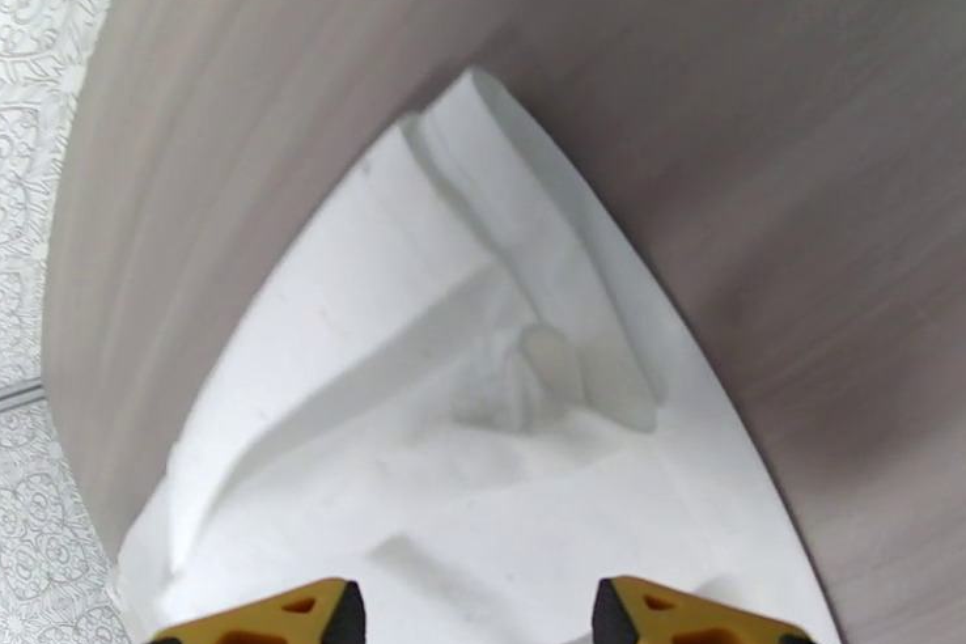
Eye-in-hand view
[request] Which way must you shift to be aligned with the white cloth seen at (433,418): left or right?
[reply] Left.
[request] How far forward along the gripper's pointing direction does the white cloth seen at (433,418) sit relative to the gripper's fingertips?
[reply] 68 millimetres.
